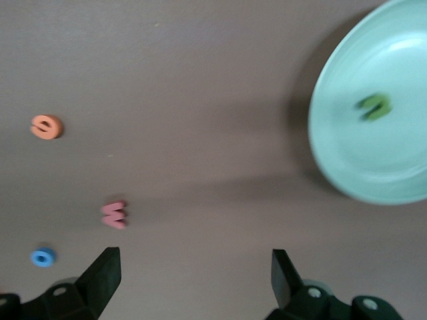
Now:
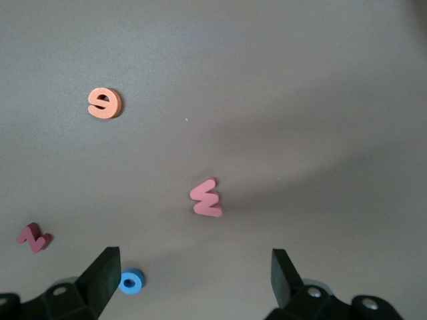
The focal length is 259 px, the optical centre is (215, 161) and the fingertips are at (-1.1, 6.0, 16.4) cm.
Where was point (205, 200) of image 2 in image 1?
[112, 216]
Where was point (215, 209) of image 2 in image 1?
[119, 222]
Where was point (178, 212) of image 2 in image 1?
[90, 218]
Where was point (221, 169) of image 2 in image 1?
[131, 195]
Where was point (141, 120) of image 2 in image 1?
[76, 144]
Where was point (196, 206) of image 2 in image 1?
[104, 218]
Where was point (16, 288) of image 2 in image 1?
out of view
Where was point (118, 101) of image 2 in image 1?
[58, 129]
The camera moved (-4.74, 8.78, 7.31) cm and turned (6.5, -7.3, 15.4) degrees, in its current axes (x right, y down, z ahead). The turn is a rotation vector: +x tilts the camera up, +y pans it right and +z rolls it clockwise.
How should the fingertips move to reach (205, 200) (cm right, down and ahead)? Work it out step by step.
Match in image 1: (112, 216)
Lens distortion: small
Without the rotation = (112, 216) rotated by (-6.5, 7.3, -15.4) degrees = (167, 266)
Shift in y = 266 − 200 = 66 px
Pixels from centre = 266 − 161 = 105 px
Depth = (focal length × move down − pixels from centre × move ahead) / shift = (259 × 8.78 − 105 × 7.31) / 66 = (2274.02 − 767.55) / 66 = 1506.47 / 66 = 22.8 cm
Right of the camera = (x − centre x) × depth / focal length = (205 − 215) × 22.8 / 259 = -0.9 cm
Down from the camera = (y − centre y) × depth / focal length = (200 − 161) × 22.8 / 259 = 3.4 cm
Offset = (right, down, depth) − fingertips = (-0.9, 3.4, 22.8) − (-1.1, 6.0, 16.4) = (0.2, -2.6, 6.4) cm
If I closed now, would that point be between the fingertips? no
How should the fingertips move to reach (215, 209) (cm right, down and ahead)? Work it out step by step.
Match in image 1: (119, 222)
Lens distortion: small
Without the rotation = (119, 222) rotated by (-6.5, 7.3, -15.4) degrees = (175, 270)
Shift in y = 270 − 209 = 61 px
Pixels from centre = 270 − 161 = 109 px
Depth = (focal length × move down − pixels from centre × move ahead) / shift = (259 × 8.78 − 109 × 7.31) / 61 = (2274.02 − 796.79) / 61 = 1477.23 / 61 = 24.2 cm
Right of the camera = (x − centre x) × depth / focal length = (215 − 215) × 24.2 / 259 = 0.0 cm
Down from the camera = (y − centre y) × depth / focal length = (209 − 161) × 24.2 / 259 = 4.5 cm
Offset = (right, down, depth) − fingertips = (0.0, 4.5, 24.2) − (-1.1, 6.0, 16.4) = (1.1, -1.5, 7.8) cm
If I closed now, would that point be between the fingertips? no
